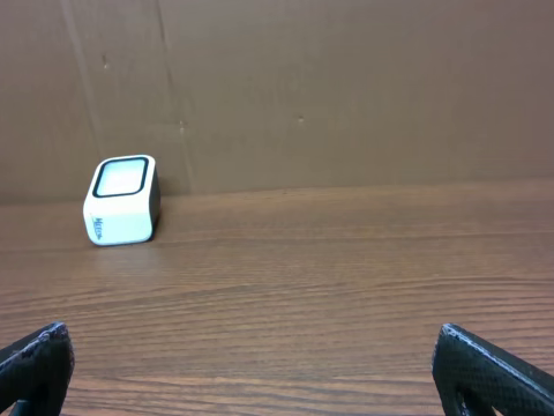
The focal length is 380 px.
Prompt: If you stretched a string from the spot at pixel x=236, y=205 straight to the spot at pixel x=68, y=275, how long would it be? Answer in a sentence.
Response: The straight-line distance between the spot at pixel x=236, y=205 and the spot at pixel x=68, y=275 is 258 millimetres.

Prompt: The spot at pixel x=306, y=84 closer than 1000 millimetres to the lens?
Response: Yes

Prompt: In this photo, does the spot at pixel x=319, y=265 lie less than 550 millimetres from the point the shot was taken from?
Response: Yes

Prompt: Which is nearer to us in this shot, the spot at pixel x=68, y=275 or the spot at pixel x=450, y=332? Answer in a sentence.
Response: Between the spot at pixel x=68, y=275 and the spot at pixel x=450, y=332, the one that comes first in depth is the spot at pixel x=450, y=332.

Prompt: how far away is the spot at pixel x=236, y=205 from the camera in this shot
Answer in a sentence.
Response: From the viewpoint of this photo, the spot at pixel x=236, y=205 is 593 millimetres away.

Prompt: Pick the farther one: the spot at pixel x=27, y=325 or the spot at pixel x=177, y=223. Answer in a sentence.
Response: Checking the spot at pixel x=27, y=325 against the spot at pixel x=177, y=223, the farther from the camera turns out to be the spot at pixel x=177, y=223.

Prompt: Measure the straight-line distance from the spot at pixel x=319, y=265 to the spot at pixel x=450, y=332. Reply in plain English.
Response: Straight-line distance, the spot at pixel x=319, y=265 to the spot at pixel x=450, y=332: 346 millimetres.

